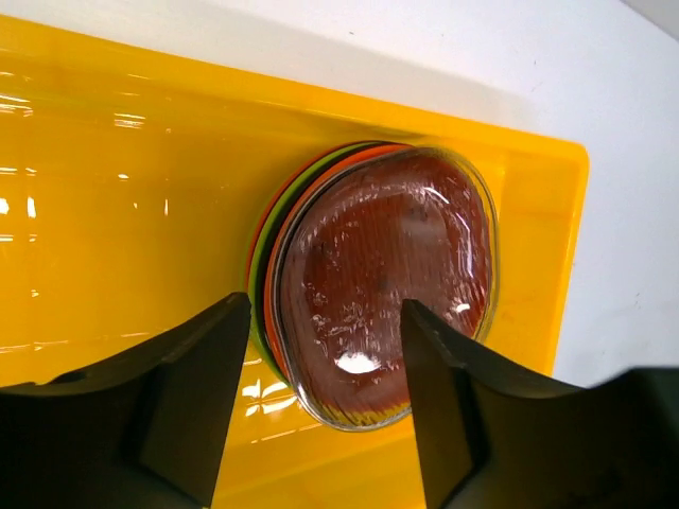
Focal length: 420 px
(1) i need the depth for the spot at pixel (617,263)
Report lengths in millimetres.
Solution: 465
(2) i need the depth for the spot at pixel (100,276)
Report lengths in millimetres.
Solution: 193
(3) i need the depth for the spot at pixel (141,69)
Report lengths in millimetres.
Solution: 138
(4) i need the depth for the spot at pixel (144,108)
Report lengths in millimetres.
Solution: 184
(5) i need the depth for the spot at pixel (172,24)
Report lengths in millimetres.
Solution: 191
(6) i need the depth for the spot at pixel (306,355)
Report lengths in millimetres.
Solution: 206
